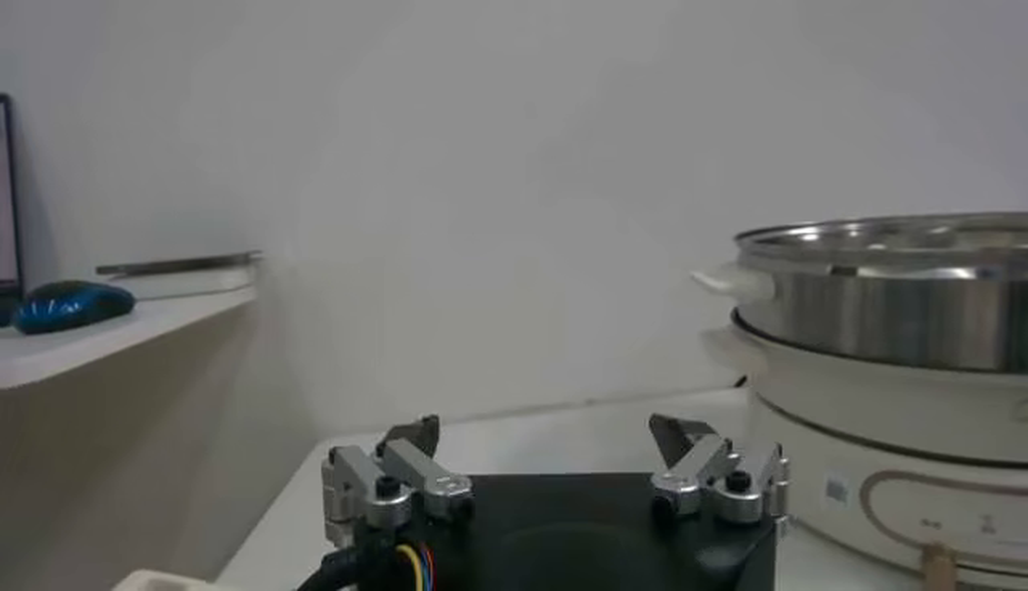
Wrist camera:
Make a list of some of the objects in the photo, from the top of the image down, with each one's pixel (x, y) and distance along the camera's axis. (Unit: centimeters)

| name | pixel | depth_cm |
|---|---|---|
| black monitor | [10, 260] | 60.6 |
| blue computer mouse | [60, 305] | 42.4 |
| white electric steamer pot | [887, 357] | 33.1 |

